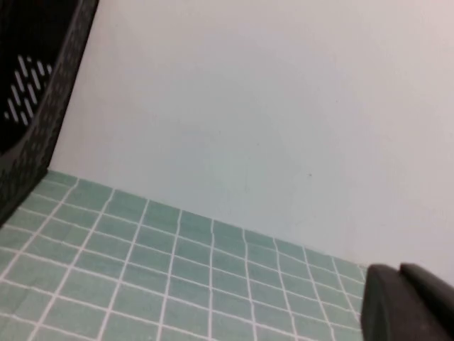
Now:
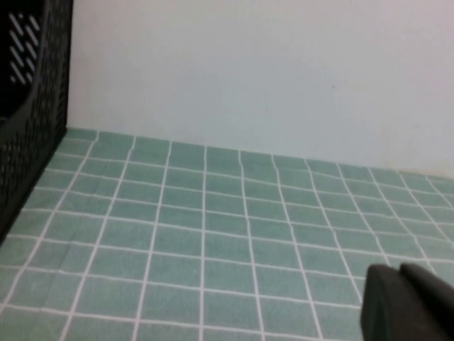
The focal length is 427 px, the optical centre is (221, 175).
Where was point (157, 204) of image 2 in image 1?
[124, 261]
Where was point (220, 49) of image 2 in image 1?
[211, 123]
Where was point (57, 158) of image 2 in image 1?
[32, 198]
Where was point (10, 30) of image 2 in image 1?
[16, 70]
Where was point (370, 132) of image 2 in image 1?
[338, 223]
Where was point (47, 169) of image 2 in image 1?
[20, 208]
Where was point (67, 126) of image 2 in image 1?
[49, 168]
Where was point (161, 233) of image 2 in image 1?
[123, 292]
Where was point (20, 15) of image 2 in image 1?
[29, 59]
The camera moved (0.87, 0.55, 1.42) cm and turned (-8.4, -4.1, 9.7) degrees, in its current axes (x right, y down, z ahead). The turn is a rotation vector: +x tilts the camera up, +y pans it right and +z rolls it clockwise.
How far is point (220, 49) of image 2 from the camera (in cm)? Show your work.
Match in image 1: (211, 123)
Lens distortion: small
With the camera's turn undone = (211, 123) rotated by (8.4, 4.1, -9.7) degrees = (227, 58)
Disparity in y = 58 - 49 = 9 px, too small to triangulate
Estimated depth: about 46.4 cm
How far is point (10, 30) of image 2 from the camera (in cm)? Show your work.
Match in image 1: (16, 70)
Lens distortion: small
With the camera's turn undone = (16, 70) rotated by (8.4, 4.1, -9.7) degrees = (25, 40)
Disparity in x = 25 - 10 = 15 px
Pixels from centre = 25 - 221 = -196 px
Depth = (focal length * move right - pixels from centre * move ahead) / disparity = (427 * 0.87 - (-196) * 1.42) / 15 = (371.49 - (-278.32)) / 15 = 649.81 / 15 = 43.3 cm
